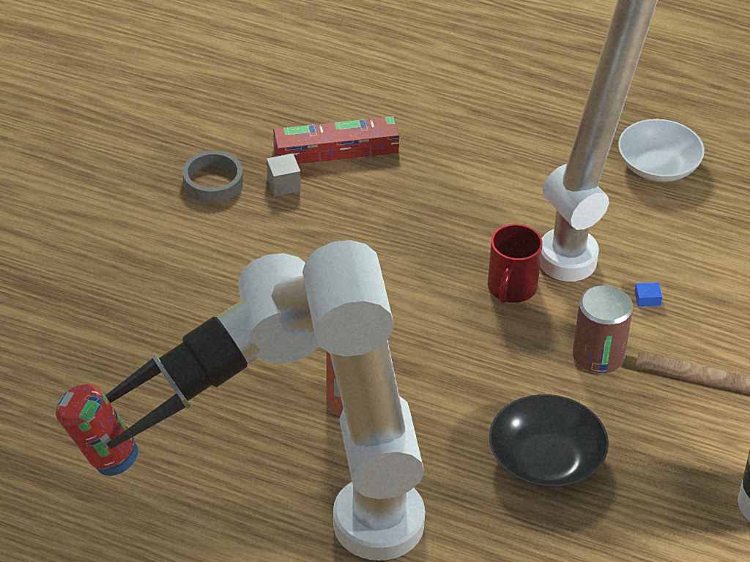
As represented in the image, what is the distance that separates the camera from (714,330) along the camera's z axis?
283.1 centimetres

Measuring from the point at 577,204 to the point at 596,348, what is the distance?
0.689 feet

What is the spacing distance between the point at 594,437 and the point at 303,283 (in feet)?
1.880

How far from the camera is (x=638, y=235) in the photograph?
9.727 ft

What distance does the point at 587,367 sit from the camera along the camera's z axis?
9.060 feet

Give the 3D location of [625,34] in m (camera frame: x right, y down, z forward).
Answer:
(0.333, -0.328, 2.622)

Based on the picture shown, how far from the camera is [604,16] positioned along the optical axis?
333.7cm

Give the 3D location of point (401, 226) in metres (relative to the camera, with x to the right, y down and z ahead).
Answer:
(0.039, -0.082, 2.969)

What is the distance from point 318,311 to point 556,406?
0.590 m

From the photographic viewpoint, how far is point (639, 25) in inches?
102.87

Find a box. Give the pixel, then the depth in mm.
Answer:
(338, 140), 3048 mm

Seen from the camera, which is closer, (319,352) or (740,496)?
(740,496)

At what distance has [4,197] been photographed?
299.8 cm

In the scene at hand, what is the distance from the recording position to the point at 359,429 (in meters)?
2.387

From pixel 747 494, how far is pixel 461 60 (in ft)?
3.264

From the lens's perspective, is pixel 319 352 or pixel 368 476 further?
pixel 319 352

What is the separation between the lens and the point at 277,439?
2674mm

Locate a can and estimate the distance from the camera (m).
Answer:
[602,329], 2.699 m

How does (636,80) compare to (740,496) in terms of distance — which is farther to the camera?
(636,80)
